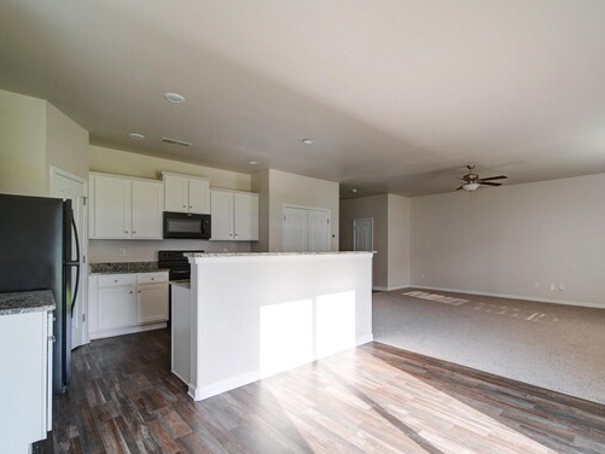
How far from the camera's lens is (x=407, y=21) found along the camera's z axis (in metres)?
2.10

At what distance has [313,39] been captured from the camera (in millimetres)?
2335

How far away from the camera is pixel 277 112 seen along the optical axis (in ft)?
11.9

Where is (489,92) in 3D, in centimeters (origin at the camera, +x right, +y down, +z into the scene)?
(179, -128, 300)

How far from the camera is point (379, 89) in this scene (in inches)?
120

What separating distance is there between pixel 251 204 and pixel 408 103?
377 cm

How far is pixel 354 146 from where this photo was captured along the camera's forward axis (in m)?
4.76

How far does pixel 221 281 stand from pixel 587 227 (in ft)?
25.0

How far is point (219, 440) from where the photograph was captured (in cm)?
210

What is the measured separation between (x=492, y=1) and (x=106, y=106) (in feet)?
11.9

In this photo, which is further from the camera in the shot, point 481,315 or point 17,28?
point 481,315

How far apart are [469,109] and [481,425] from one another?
9.89 feet

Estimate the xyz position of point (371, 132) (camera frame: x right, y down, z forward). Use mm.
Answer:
(911, -1218, 4165)

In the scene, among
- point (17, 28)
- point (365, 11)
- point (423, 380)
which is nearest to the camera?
point (365, 11)

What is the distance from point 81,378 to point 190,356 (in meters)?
1.19

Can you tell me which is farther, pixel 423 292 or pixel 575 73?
pixel 423 292

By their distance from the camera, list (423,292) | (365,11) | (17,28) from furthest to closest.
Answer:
(423,292) → (17,28) → (365,11)

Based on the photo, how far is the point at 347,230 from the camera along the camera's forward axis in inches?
393

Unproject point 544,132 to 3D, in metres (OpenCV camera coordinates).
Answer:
(3.14, -1.22, 3.98)

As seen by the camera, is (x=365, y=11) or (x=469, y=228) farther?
(x=469, y=228)

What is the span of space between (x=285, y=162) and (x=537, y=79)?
3.81 meters

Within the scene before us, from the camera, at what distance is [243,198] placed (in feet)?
20.4

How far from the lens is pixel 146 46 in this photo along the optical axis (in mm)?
2527
